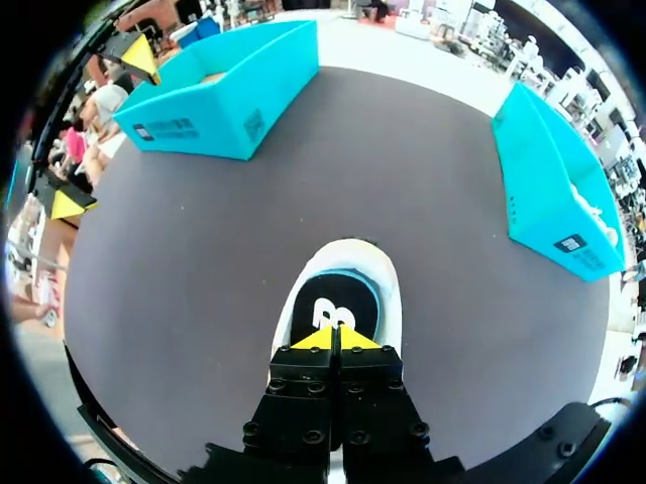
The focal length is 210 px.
**Question:** Camera-to-spot at pixel column 293, row 326 range, in inches? Digits only.
**Answer:** 5

**Question:** From where this photo was taken, how far away is the spot at pixel column 394, row 184, in inches? Digits only.
**Answer:** 11

**Question:** Is the dark blue insole @ column 339, row 298 located more distant from the camera compared to the spot at pixel column 425, row 127? (yes/no)
**Answer:** No.

**Question:** Could you check which is nearer to the camera, the spot at pixel column 275, row 83 or the spot at pixel column 421, row 406?
**Answer:** spot at pixel column 421, row 406

**Question:** Guess how far the spot at pixel column 246, row 237 is from the lens. Answer in inches. Digits only.
**Answer:** 10

**Question:** What distance is the spot at pixel column 462, row 289 from the camera at, in inches? Digits only.
**Answer:** 9

**Question:** Please compute the straight-line distance between the dark blue insole @ column 339, row 298 and the spot at pixel column 425, row 127. Answer in inches. Digits only.
**Answer:** 13

**Question:** Next, the distance between the spot at pixel column 275, row 83 and the spot at pixel column 462, row 289. Answer in inches. Digits only.
**Answer:** 15

